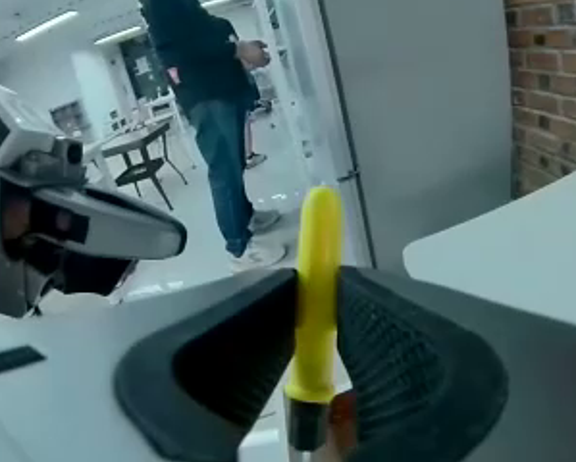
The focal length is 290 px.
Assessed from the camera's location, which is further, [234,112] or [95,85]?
[95,85]

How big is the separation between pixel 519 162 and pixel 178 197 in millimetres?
2600

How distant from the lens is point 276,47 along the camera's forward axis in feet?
3.114

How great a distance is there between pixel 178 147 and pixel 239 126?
282.7 centimetres

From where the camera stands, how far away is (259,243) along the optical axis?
5.858 ft

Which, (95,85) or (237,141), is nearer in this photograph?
(237,141)

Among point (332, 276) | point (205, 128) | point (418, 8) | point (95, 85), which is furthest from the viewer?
point (95, 85)

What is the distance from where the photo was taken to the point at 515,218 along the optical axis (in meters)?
0.322

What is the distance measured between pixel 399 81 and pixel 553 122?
47.2 cm

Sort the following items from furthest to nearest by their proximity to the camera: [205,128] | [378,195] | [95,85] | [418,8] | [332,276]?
[95,85] → [205,128] → [378,195] → [418,8] → [332,276]

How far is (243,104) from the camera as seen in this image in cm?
130.6

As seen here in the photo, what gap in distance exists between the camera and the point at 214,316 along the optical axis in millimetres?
82

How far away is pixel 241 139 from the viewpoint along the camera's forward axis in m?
1.385

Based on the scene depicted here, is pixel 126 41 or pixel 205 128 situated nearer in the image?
pixel 205 128

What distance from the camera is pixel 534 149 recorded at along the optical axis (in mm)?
673

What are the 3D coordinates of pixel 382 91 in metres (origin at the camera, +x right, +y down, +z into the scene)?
(0.212, -0.305, 0.573)

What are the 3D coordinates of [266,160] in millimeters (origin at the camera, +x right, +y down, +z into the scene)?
(-217, -676, 2811)

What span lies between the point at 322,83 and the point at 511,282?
1.628ft

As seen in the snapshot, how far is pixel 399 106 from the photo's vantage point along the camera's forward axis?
1.957 feet

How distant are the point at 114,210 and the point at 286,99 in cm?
103.0

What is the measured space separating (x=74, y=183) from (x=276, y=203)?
1.916 metres

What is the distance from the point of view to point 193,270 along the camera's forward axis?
174.0 cm

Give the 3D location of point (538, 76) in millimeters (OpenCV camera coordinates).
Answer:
(681, -367, 535)
